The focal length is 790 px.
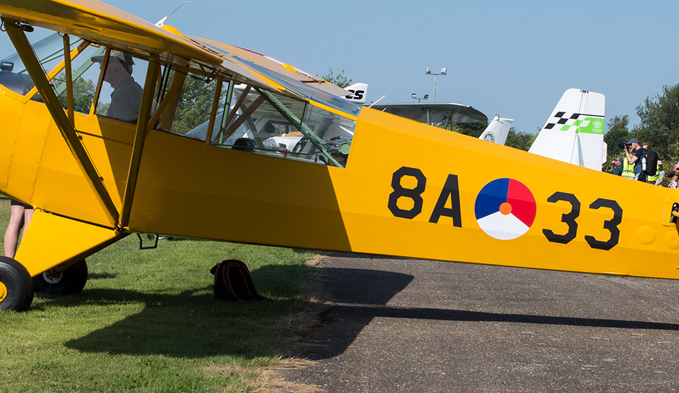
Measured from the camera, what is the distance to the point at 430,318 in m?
7.41

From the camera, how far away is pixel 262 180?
6.83 metres

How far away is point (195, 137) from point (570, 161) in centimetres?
1320

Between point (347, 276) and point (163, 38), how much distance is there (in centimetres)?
553

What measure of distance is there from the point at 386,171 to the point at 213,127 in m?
1.54

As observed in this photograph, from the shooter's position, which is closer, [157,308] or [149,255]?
[157,308]

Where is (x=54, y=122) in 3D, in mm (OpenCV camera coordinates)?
(-2449, -641, 6792)

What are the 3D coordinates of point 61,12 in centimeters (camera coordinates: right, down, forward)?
(-171, -113, 485)

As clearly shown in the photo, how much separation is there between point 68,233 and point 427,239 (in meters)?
3.08

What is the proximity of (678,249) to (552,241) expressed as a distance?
3.59 feet

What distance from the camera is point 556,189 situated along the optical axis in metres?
6.82

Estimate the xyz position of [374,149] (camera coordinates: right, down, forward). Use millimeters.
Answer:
(304, -406, 6858)

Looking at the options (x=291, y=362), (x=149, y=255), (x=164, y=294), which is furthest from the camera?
(x=149, y=255)

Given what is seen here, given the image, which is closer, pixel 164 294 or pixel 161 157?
pixel 161 157

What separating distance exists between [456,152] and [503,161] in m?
0.42

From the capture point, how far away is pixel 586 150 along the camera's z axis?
17.9m

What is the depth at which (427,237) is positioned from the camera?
6.82m

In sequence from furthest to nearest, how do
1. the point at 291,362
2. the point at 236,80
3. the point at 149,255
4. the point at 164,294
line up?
the point at 149,255 > the point at 164,294 > the point at 236,80 > the point at 291,362

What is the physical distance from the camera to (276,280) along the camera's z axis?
9.21m

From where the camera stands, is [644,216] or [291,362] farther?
[644,216]

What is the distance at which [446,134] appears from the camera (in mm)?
7124

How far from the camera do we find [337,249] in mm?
6808

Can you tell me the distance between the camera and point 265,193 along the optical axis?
6.82m
